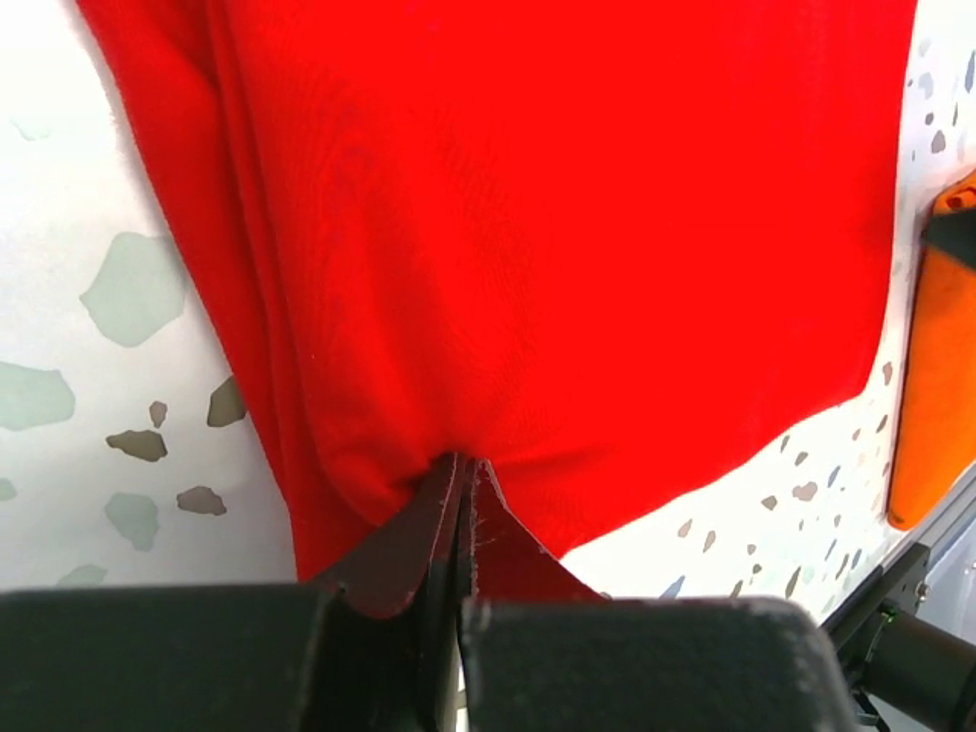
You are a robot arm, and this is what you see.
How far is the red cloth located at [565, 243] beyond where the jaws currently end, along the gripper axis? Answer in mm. The red cloth located at [565, 243]: 47 mm.
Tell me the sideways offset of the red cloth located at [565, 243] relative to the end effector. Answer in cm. Just about 2.6 cm to the right.
